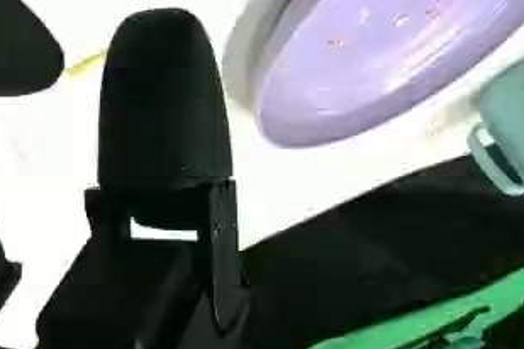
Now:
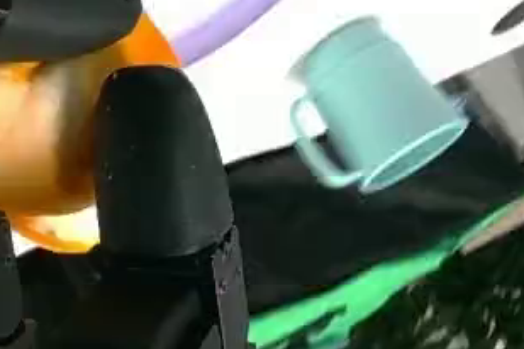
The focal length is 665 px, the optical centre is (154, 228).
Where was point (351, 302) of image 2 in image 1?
[494, 303]
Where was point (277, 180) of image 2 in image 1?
[427, 188]
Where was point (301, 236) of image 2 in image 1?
[451, 241]
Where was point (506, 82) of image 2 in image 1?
out of view
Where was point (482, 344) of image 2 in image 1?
out of view
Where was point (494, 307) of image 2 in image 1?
out of view
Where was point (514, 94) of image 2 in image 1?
out of view
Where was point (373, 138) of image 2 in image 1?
out of view
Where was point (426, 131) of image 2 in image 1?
out of view
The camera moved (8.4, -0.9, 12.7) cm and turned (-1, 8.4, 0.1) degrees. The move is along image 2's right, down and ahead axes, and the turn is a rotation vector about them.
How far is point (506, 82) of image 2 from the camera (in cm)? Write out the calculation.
Match in image 1: out of view, so can't triangulate
Depth by eye ≈ 117.0 cm
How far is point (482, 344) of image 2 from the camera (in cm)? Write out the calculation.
Match in image 1: out of view, so can't triangulate
Depth by eye ≈ 205.0 cm
